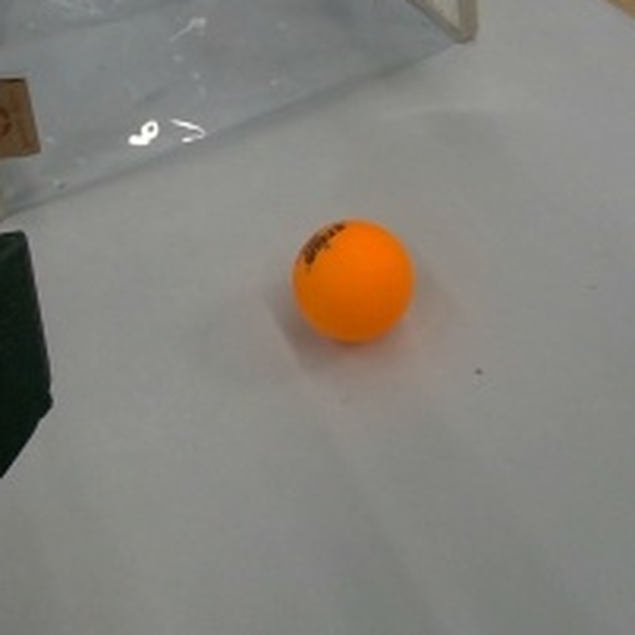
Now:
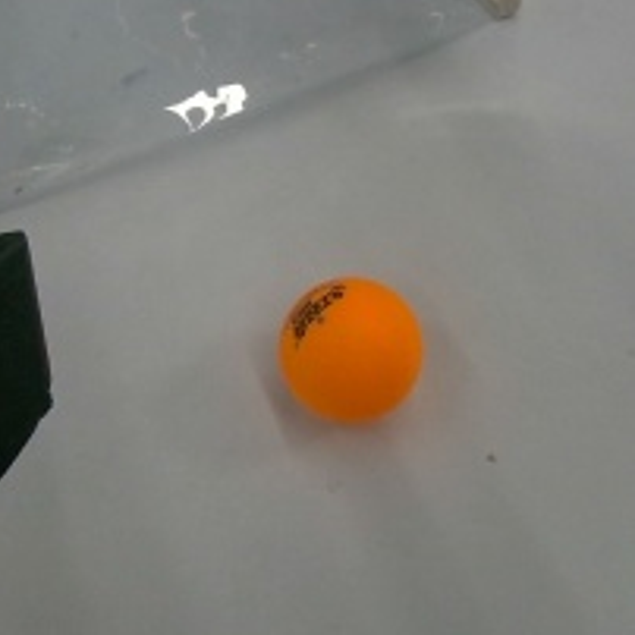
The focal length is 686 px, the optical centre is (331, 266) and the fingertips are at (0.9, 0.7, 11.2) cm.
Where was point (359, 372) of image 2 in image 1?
[360, 289]
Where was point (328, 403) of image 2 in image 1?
[333, 319]
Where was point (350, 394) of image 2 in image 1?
[352, 308]
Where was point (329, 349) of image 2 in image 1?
[335, 270]
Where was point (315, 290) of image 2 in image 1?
[322, 229]
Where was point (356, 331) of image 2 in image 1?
[357, 257]
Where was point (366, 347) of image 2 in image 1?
[365, 269]
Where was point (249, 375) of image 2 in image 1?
[265, 316]
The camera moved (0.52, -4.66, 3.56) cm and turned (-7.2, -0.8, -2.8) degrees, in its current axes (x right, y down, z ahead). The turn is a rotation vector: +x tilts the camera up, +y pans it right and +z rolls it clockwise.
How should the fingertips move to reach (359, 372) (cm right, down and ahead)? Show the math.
In image 1: (360, 289)
Lens distortion: small
With the camera's turn undone = (360, 289) rotated by (7.2, 0.8, 2.8) degrees = (371, 204)
Shift in y = 204 - 372 = -168 px
Pixels from centre = 204 - 266 = -62 px
Depth = (focal length * move down - pixels from centre * move ahead) / shift = (686 * (-4.66) - (-62) * 3.56) / (-168) = (-3196.76 - (-220.72)) / (-168) = -2976.04 / (-168) = 17.7 cm
Right of the camera = (x - centre x) * depth / focal length = (359 - 331) * 17.7 / 686 = 0.7 cm
Down from the camera = (y - centre y) * depth / focal length = (372 - 266) * 17.7 / 686 = 2.7 cm
From the fingertips = (right, down, depth) - fingertips = (0.7, 2.7, 17.7) - (0.9, 0.7, 11.2) = (-0.2, 2.0, 6.5) cm
Is that point where the fingertips would close? no
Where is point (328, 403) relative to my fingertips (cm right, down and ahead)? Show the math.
In image 1: (333, 319)
Lens distortion: small
With the camera's turn undone = (333, 319) rotated by (7.2, 0.8, 2.8) degrees = (342, 233)
Shift in y = 233 - 403 = -170 px
Pixels from centre = 233 - 266 = -33 px
Depth = (focal length * move down - pixels from centre * move ahead) / shift = (686 * (-4.66) - (-33) * 3.56) / (-170) = (-3196.76 - (-117.48)) / (-170) = -3079.28 / (-170) = 18.1 cm
Right of the camera = (x - centre x) * depth / focal length = (328 - 331) * 18.1 / 686 = -0.1 cm
Down from the camera = (y - centre y) * depth / focal length = (403 - 266) * 18.1 / 686 = 3.6 cm
From the fingertips = (right, down, depth) - fingertips = (-0.1, 3.6, 18.1) - (0.9, 0.7, 11.2) = (-1.0, 2.9, 6.9) cm
Is that point where the fingertips would close? no
